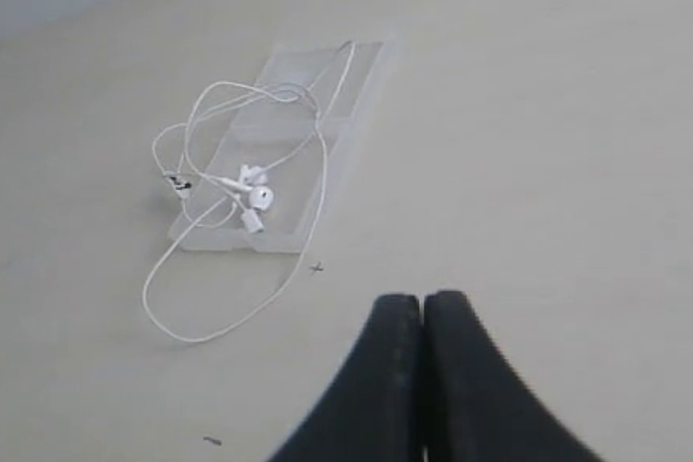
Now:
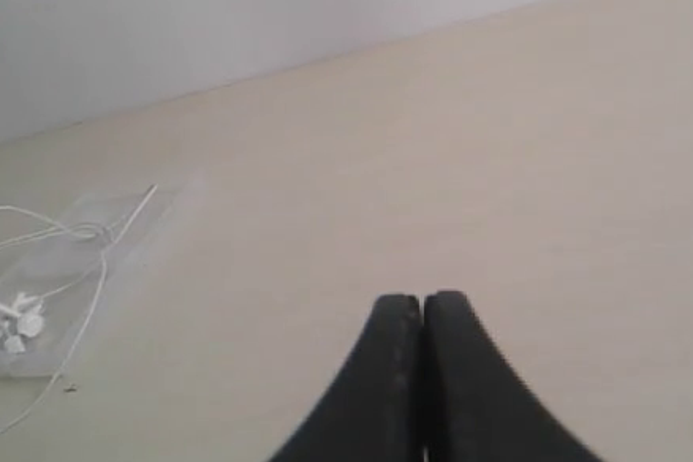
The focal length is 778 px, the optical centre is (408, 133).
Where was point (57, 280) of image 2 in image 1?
[274, 149]
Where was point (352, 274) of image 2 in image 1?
[590, 154]
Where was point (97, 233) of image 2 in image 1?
[300, 96]
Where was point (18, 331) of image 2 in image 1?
[251, 204]
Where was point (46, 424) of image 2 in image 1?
[303, 305]
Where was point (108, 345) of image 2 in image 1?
[343, 224]
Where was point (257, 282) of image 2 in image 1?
[483, 159]
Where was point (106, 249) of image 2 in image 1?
[315, 115]
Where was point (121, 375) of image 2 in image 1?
[363, 257]
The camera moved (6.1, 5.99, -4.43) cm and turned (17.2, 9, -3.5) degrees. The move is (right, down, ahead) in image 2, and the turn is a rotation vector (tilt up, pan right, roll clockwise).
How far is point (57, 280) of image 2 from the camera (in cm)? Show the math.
Same point in image 1: (274, 149)
Lens distortion: small
Without the rotation = (274, 149) rotated by (-17.2, -9, 3.5) degrees = (123, 384)
Disparity in y = 384 − 280 = 104 px
Pixels from centre = 384 − 133 = 251 px
Depth = (focal length × move down − pixels from centre × move ahead) ÷ disparity = (778 × 5.99 − 251 × (-4.43)) ÷ 104 = (4660.22 − (-1111.93)) ÷ 104 = 5772.15 ÷ 104 = 55.5 cm
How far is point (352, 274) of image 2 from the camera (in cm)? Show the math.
Same point in image 1: (590, 154)
Lens distortion: small
Without the rotation = (590, 154) rotated by (-17.2, -9, 3.5) degrees = (461, 402)
Disparity in y = 402 − 274 = 128 px
Pixels from centre = 402 − 133 = 269 px
Depth = (focal length × move down − pixels from centre × move ahead) ÷ disparity = (778 × 5.99 − 269 × (-4.43)) ÷ 128 = (4660.22 − (-1191.67)) ÷ 128 = 5851.89 ÷ 128 = 45.7 cm
